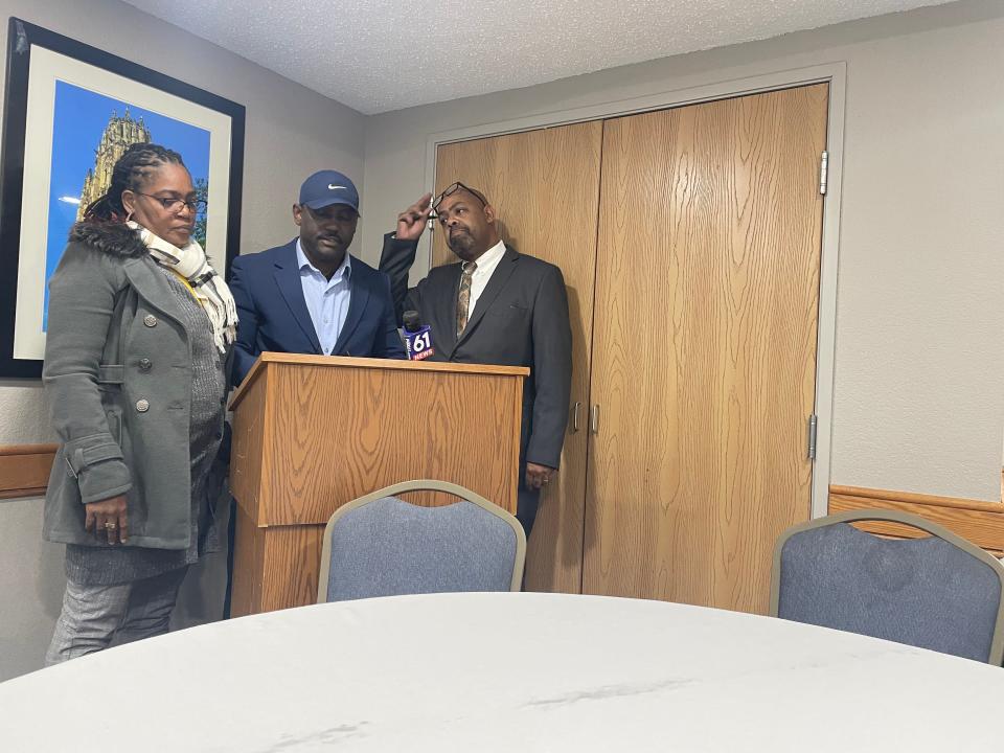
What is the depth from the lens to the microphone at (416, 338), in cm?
218.6
